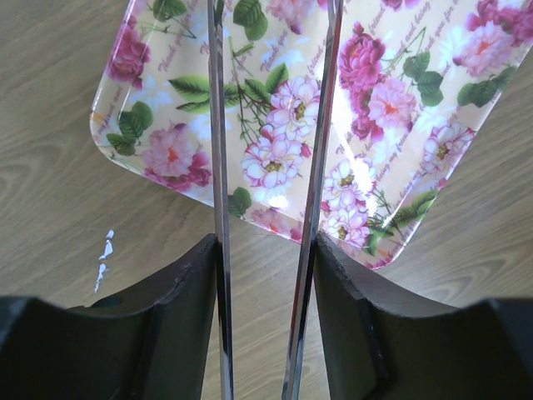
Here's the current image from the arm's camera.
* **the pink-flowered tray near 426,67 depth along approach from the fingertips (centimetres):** 11.4
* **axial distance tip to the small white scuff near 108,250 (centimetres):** 3.3
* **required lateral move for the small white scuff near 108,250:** left
